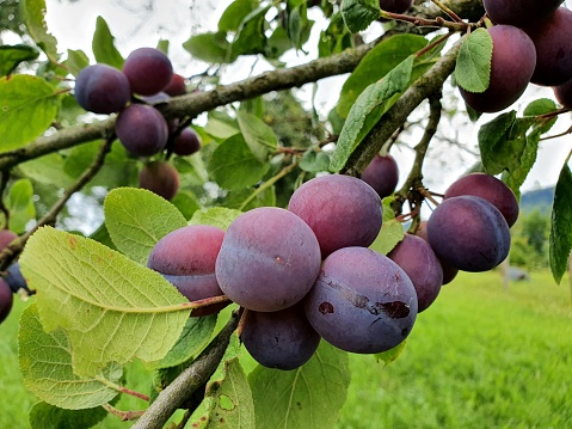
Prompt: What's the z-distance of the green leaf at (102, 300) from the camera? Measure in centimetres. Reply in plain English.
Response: In camera coordinates, the green leaf at (102, 300) has a depth of 29.3 cm.

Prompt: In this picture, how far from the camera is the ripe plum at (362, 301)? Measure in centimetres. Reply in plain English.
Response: In camera coordinates, the ripe plum at (362, 301) has a depth of 29.2 cm.

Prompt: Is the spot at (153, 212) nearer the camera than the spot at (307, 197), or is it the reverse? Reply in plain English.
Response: Of the spot at (153, 212) and the spot at (307, 197), the one in front from the camera's view is the spot at (307, 197).

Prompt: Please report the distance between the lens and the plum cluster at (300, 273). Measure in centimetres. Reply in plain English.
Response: Relative to the camera, the plum cluster at (300, 273) sits at a depth of 28.9 cm.

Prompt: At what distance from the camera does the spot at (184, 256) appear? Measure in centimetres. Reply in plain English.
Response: The spot at (184, 256) lies at roughly 31.9 cm from the camera.

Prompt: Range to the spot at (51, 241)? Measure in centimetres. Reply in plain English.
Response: The spot at (51, 241) lies at roughly 28.3 cm from the camera.

